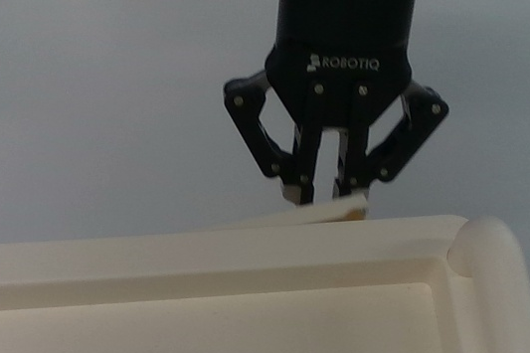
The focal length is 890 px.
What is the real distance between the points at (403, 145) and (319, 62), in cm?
7.1
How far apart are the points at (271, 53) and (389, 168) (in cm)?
9.7
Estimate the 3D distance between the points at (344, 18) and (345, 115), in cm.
6.7
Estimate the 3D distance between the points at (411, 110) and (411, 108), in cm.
0.4
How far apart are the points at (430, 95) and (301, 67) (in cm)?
7.9
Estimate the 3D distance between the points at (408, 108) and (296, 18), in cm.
9.1
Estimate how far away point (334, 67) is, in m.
0.50
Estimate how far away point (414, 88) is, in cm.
51.3
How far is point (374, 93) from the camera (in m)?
0.50
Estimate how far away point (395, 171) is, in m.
0.53
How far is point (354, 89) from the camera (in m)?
0.50
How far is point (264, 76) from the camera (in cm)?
50.5
